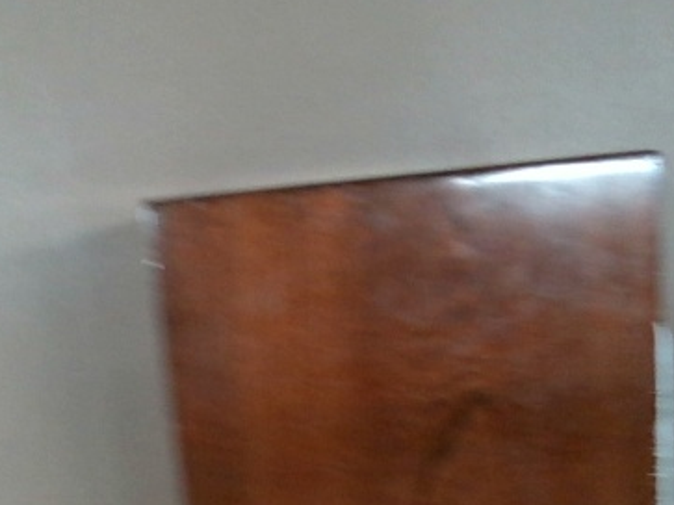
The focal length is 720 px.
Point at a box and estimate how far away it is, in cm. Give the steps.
Location: (422, 463)
Edges: (186, 497), (653, 451)
Apparent size = sqrt((653 - 186)^2 + (497 - 451)^2) = 469 px
Real size ≈ 24.8 cm
Distance from the camera = focal length * real size / apparent size = 720 * 24.8 / 469 = 38.1 cm
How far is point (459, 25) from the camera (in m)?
0.548
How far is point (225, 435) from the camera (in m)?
0.369
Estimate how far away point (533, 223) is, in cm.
35.9
